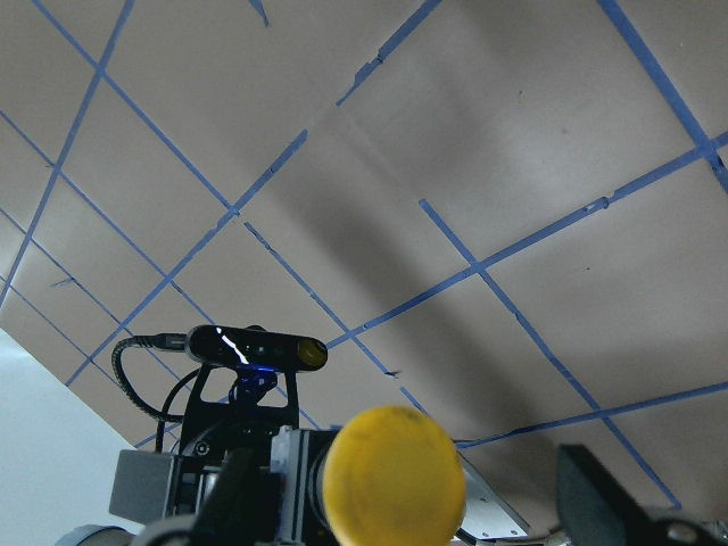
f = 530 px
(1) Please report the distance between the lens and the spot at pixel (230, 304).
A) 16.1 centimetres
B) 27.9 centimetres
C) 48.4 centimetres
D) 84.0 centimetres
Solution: D) 84.0 centimetres
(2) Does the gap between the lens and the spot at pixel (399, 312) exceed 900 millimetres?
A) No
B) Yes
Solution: A) No
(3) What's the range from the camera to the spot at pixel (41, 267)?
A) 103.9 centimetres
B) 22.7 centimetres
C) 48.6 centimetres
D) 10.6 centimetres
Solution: A) 103.9 centimetres
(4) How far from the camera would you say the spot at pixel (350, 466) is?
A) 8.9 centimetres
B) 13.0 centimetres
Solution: B) 13.0 centimetres
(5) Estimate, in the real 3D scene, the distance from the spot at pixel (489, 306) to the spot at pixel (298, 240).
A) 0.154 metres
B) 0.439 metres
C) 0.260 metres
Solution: C) 0.260 metres
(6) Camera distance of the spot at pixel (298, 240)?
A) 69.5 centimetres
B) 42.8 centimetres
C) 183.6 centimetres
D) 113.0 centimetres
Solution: A) 69.5 centimetres
